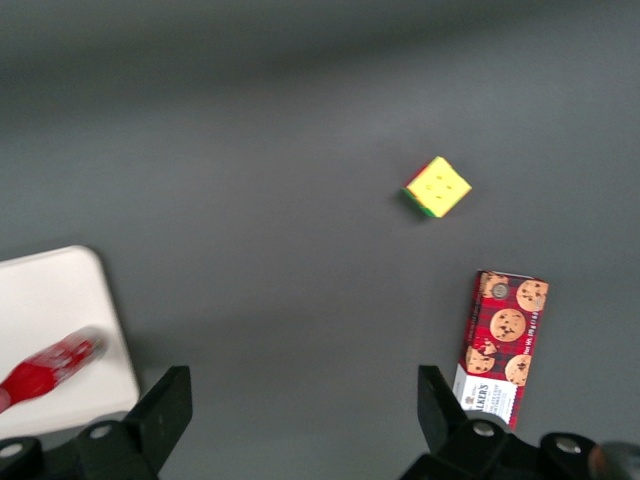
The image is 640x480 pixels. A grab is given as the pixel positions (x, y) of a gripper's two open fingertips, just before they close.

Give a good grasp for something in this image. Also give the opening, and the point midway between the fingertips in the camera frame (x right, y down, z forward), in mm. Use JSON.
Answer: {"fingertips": [[435, 154], [442, 218]], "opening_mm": 87, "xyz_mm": [154, -72, 518]}

